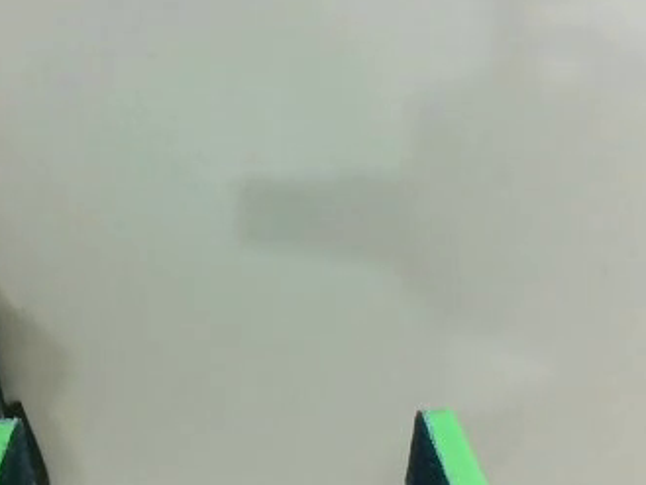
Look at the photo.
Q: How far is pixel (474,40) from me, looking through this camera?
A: 30.6 cm.
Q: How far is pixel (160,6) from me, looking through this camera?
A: 30.6 cm.
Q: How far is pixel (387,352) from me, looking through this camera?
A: 34.4 cm.
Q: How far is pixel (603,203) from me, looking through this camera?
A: 32.2 cm.
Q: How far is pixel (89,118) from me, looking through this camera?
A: 32.0 cm.
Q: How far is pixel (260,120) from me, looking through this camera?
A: 31.8 cm.
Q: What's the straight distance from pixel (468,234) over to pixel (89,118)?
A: 18.5 cm.
